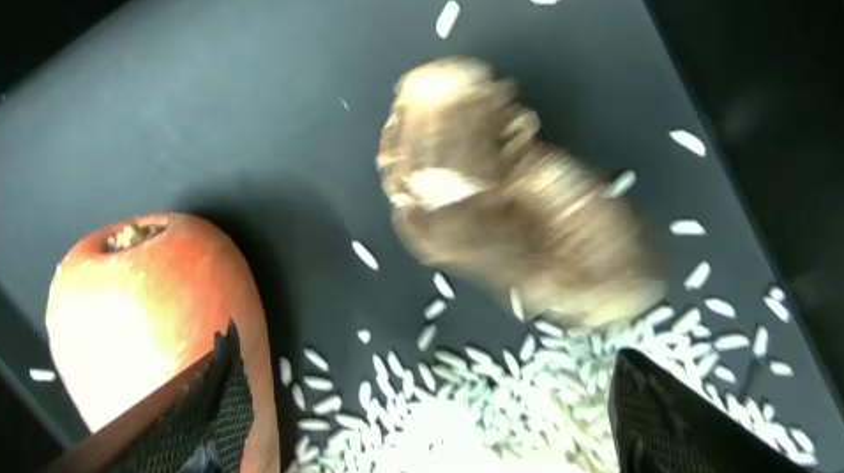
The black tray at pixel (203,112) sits 68mm from the gripper's fingertips.
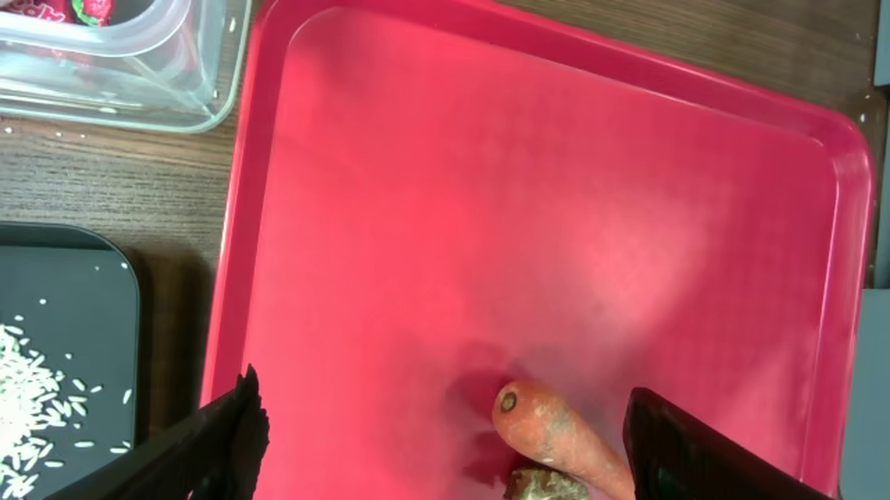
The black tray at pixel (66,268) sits 190mm from the gripper's fingertips.
